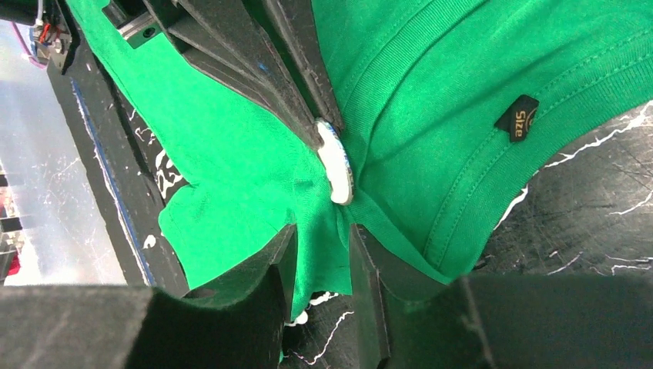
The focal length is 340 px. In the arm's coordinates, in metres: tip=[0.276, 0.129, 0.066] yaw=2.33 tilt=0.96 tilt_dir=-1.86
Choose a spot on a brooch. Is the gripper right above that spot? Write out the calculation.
Brooch: pixel (336, 171)
Where the gripper would land: (358, 219)
Error right in the image ≈ 0.005 m (as if seen from straight overhead; perspective puts the point's pixel left of the landing spot)
Error up in the image ≈ 0.026 m
Image right, in the arm's axes = (cos(yaw), sin(yaw)) = (cos(2.33), sin(2.33)) = (-0.688, 0.725)
Image up, in the arm's axes = (-sin(yaw), cos(yaw)) = (-0.725, -0.688)
Move = error right * image right + error up * image up = 0.005 * (-0.688, 0.725) + 0.026 * (-0.725, -0.688) = (-0.022, -0.014) m
Goal = tip + move = (0.276, 0.129) + (-0.022, -0.014) = (0.254, 0.115) m
Length of the move = sqrt((-0.022)^2 + (-0.014)^2) = 0.026 m
Lined up (within 0.02 m)? 0.026 >= 0.02, so no
